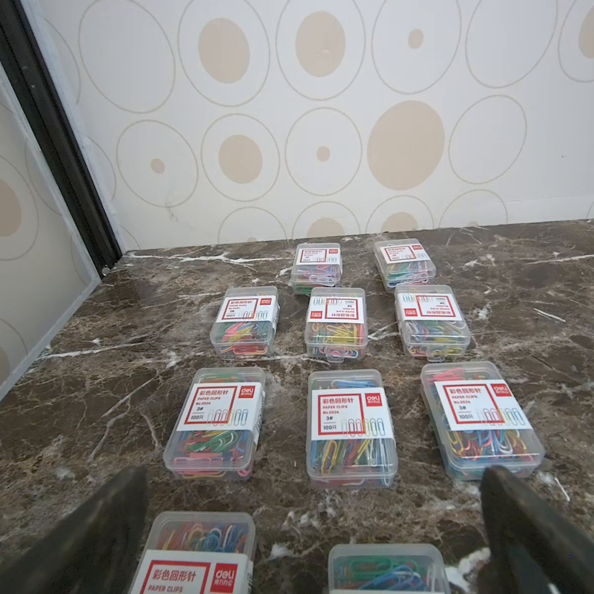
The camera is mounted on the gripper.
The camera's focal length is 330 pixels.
After a 3 inches push forward along its pointing axis, is the end effector still shy of the label at column 351, row 411? Write 1 for yes and 0 for no.
Answer:
1
How far to the side of the end effector does the label at column 351, row 411 lie? Answer in a sentence.
Answer:
Seen from the wrist camera, the label at column 351, row 411 is offset from the fingertips by 0.9 inches right.
